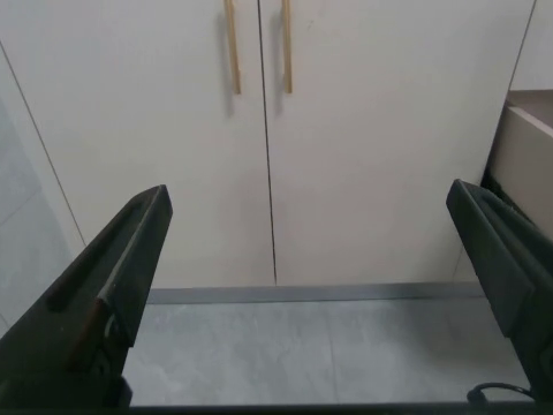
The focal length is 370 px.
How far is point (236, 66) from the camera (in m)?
0.536
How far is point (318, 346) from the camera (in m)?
0.830
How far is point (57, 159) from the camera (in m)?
0.644
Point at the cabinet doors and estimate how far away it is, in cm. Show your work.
Pixel: (262, 127)
Endpoints: (45, 147), (265, 134)
Span in the image = √((265 - 45)² + (147 - 134)²) = 220 px
Physical span ≈ 37.6 cm
Depth = focal length × physical span / span in the image = 370 × 37.6 / 220 = 63.2 cm
